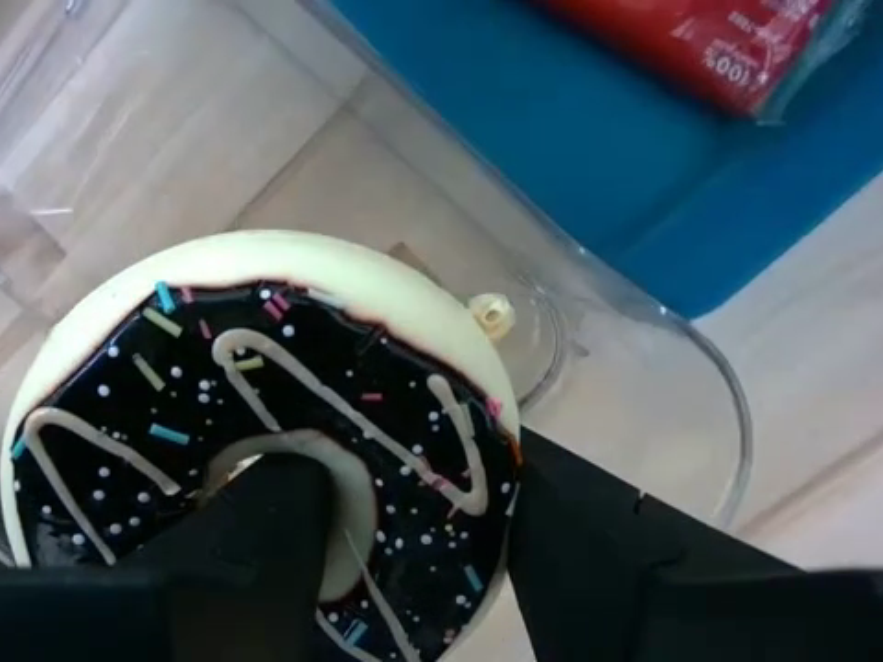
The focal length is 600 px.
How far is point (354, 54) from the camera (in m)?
0.209
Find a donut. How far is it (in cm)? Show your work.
Position in the image: (269, 341)
Edge pixels: (37, 358), (511, 505)
Span in the image = sqrt((511 - 37)^2 + (505 - 358)^2) = 496 px
Physical span ≈ 6.8 cm
Depth = focal length * physical span / span in the image = 600 * 6.8 / 496 = 8.2 cm
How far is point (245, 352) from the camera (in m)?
0.076
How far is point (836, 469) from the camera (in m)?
0.209
